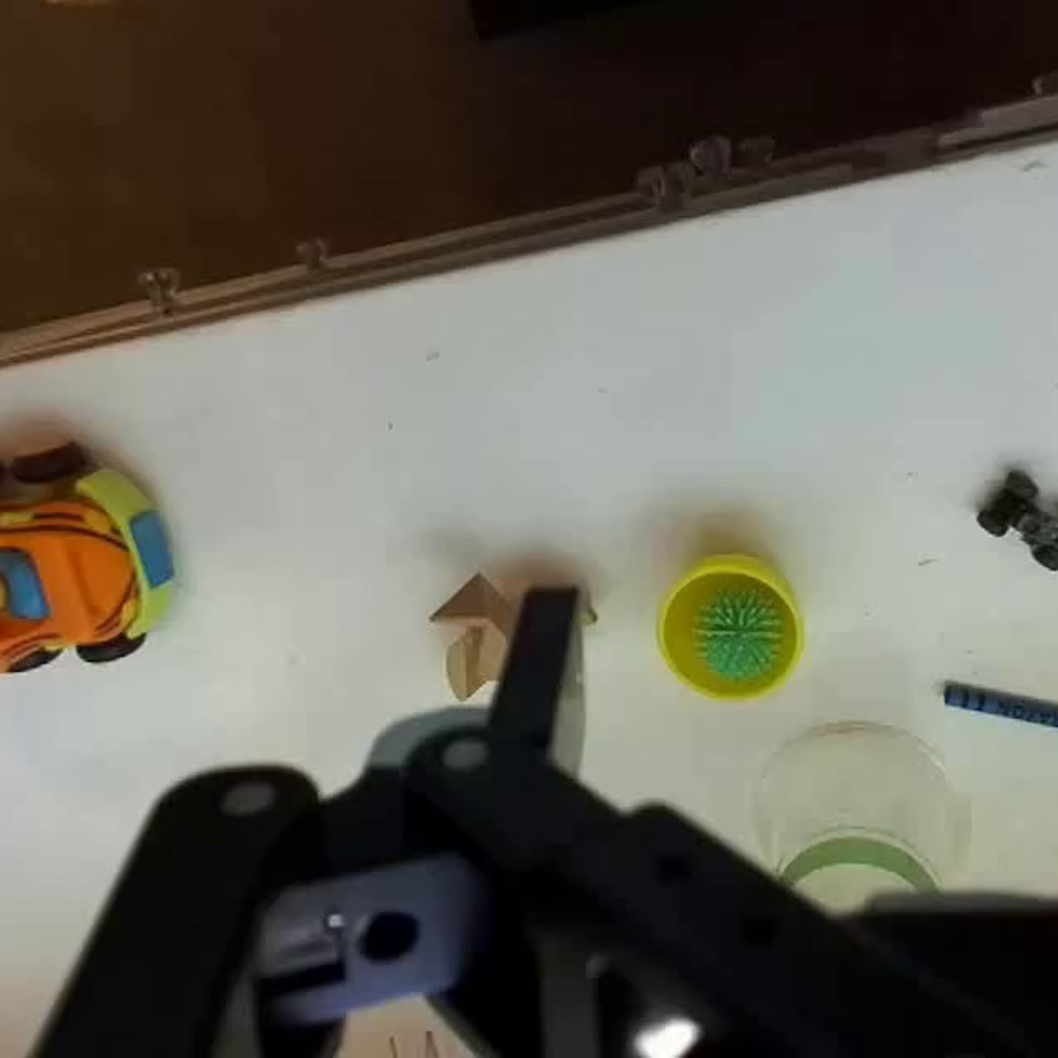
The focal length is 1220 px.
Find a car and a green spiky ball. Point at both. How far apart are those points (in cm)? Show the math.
Car: at (24, 561), depth: about 49.7 cm
Green spiky ball: at (741, 619), depth: about 48.3 cm
Offset in the image plane: about 29.2 cm
Depth offset = 49.7 - 48.3 = 1.4 cm
Distance = sqrt(offset in the image plane^2 + depth offset^2) = sqrt(29.2^2 + 1.4^2) = 29.2 cm
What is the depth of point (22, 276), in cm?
138.2
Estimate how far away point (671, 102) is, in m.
1.20
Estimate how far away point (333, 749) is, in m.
0.57
